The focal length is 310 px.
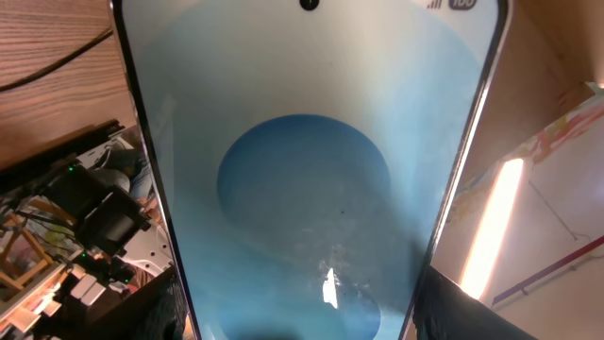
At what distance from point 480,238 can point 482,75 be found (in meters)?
2.56

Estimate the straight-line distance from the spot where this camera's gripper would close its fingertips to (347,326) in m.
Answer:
0.02

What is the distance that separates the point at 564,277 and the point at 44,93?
2.86 meters

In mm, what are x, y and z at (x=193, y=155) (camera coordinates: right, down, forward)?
(-25, -4, 72)

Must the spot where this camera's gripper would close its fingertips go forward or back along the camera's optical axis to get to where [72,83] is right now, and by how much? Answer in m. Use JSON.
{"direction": "forward", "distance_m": 0.245}

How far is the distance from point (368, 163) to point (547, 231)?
285.3 centimetres

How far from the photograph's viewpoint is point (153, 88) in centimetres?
6.5

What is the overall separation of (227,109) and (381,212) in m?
0.04

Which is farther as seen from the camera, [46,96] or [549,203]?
[549,203]

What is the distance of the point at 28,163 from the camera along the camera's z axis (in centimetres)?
38.3

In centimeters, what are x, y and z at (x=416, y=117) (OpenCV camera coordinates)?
(2.5, -1.2, 6.6)

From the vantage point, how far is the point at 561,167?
232.5cm

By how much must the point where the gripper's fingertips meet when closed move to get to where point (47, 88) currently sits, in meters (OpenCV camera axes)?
(-0.260, -0.118, 0.215)

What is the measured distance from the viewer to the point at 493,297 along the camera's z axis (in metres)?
2.31

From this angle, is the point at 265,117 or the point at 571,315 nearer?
the point at 265,117

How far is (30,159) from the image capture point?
38.8cm

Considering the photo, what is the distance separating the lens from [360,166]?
0.07 metres

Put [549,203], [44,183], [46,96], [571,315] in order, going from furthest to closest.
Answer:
[549,203], [571,315], [44,183], [46,96]

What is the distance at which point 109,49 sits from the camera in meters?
0.35

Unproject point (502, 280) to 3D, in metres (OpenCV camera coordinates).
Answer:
(1.523, 0.837, 2.308)

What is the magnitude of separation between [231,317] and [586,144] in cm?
307.3

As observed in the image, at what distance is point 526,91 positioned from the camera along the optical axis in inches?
31.79

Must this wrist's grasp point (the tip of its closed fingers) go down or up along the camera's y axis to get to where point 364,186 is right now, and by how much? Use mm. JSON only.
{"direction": "up", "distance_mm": 30}

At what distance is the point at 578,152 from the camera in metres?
2.29

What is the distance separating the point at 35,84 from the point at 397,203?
0.36 metres

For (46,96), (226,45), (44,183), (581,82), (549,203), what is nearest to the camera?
(226,45)
